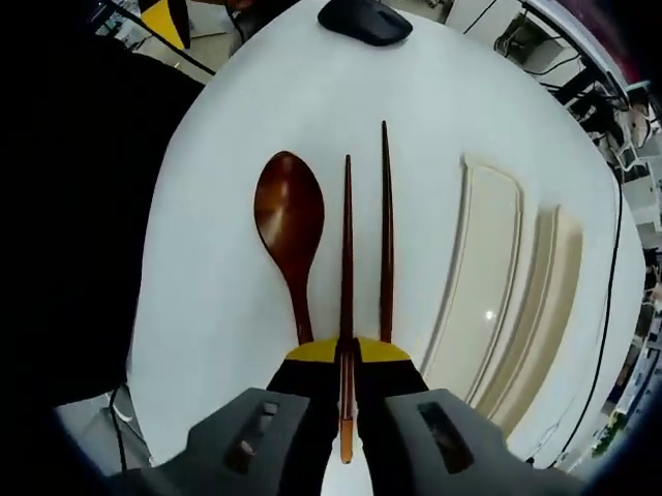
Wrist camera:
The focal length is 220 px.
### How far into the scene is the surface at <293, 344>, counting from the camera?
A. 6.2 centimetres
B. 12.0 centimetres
B.

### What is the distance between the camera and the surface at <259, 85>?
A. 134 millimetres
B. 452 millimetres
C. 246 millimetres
A.

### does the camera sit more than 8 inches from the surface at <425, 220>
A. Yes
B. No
B.

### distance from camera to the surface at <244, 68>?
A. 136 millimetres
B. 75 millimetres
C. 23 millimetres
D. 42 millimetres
A.

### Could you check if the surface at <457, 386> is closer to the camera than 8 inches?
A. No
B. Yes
B.

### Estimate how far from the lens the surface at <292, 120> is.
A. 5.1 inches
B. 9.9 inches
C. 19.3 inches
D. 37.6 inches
A.

